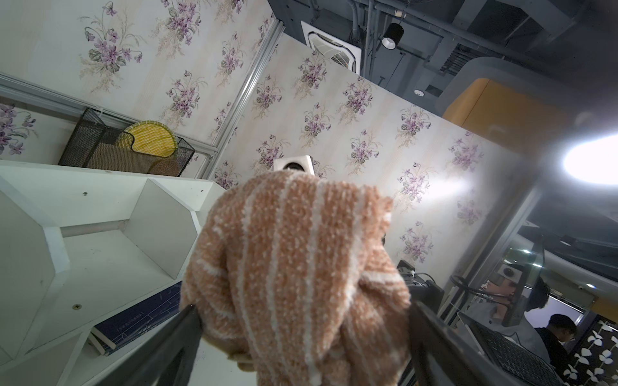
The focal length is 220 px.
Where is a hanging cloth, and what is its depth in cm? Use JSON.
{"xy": [294, 274], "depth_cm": 7.7}
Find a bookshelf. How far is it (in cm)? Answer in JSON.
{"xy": [100, 260], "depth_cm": 31.9}
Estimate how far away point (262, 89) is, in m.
0.90
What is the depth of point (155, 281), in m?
0.34
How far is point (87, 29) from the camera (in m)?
0.43
